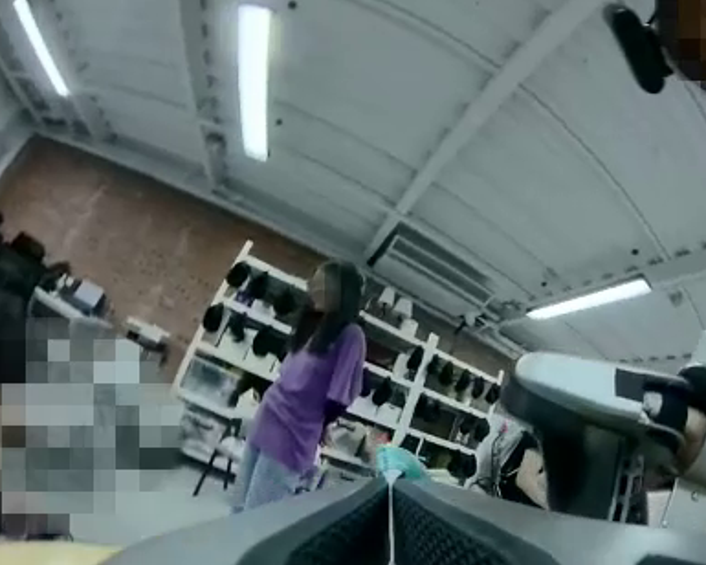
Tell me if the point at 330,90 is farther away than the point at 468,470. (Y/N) N
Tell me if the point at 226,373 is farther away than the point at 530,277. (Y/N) N
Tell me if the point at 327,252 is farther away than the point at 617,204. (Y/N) Y
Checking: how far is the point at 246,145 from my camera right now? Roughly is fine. 2.2 m
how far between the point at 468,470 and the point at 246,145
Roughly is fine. 3.6 m
